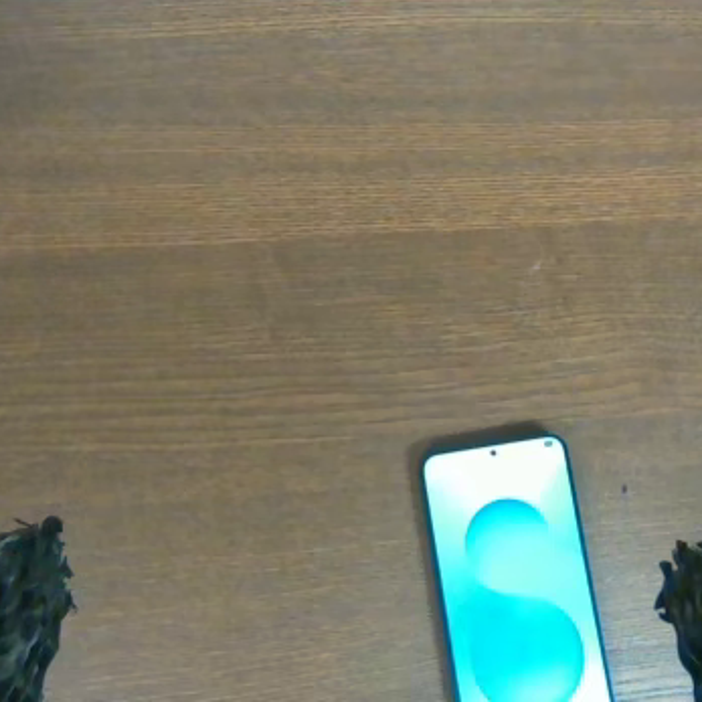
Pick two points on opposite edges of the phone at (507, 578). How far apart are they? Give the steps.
Physical size ≈ 7.3 cm
Edges: (440, 589), (586, 566)
Apparent size = √((586 - 440)² + (589 - 566)²) = 148 px
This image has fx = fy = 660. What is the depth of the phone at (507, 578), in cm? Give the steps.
Distance = focal length × physical size / apparent size = 660 × 7.3 / 148 = 32.6 cm
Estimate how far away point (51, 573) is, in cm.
9.3
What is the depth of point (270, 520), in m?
0.323
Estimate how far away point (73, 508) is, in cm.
31.6
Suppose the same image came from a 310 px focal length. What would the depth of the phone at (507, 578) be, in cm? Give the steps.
Distance = focal length × physical size / apparent size = 310 × 7.3 / 148 = 15.3 cm
